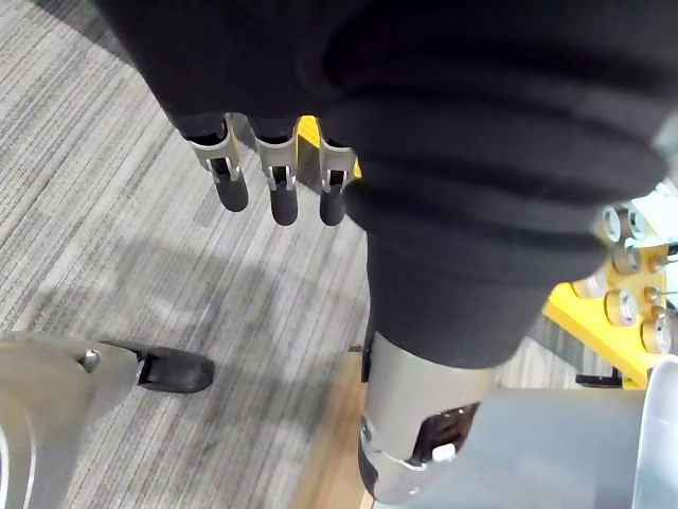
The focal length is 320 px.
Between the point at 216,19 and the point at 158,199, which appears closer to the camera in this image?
the point at 216,19

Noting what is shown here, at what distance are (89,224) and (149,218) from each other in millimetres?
86

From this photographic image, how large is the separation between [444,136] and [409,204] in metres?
0.01

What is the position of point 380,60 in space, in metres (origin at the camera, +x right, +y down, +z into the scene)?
(0.006, -0.035, 0.055)

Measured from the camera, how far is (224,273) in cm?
60.1

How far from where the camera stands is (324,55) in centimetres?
6.1

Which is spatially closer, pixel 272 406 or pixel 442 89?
pixel 442 89

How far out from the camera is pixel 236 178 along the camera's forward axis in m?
0.16

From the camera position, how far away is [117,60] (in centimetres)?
58.6

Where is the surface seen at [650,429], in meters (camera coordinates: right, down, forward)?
(0.221, 0.120, 0.230)

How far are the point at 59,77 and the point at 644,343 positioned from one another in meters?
1.53

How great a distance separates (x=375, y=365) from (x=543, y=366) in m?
1.17

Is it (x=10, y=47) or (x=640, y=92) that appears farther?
(x=10, y=47)

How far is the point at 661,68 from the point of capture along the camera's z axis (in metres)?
0.04

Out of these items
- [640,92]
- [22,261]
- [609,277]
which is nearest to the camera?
[640,92]

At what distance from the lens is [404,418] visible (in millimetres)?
102

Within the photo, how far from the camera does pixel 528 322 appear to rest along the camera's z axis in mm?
80

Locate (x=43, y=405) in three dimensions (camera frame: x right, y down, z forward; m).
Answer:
(-0.198, 0.092, 0.209)

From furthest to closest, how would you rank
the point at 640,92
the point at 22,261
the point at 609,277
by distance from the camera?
the point at 609,277
the point at 22,261
the point at 640,92

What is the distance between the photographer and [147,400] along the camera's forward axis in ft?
1.70

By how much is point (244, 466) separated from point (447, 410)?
23.56 inches

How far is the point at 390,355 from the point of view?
0.09m

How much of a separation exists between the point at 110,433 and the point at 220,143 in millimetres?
563
